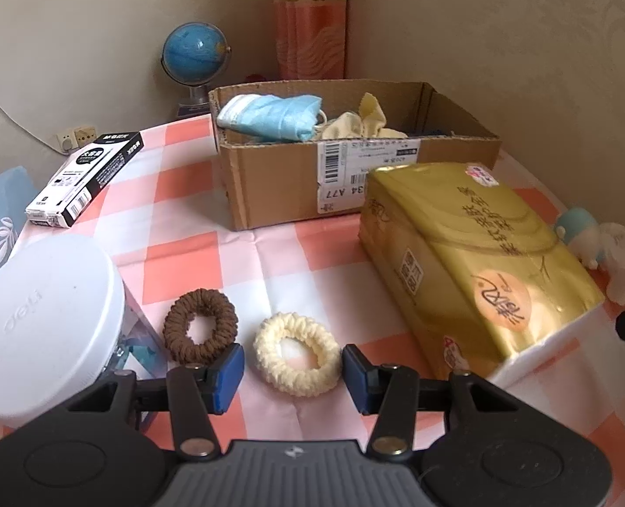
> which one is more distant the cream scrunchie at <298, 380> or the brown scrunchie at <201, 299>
the brown scrunchie
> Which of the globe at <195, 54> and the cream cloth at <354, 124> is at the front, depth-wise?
the cream cloth
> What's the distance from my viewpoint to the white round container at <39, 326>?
9.4cm
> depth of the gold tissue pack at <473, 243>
14.1cm
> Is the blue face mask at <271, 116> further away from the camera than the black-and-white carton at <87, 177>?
no
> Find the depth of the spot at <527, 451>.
4.8cm
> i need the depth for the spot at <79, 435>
5.0cm
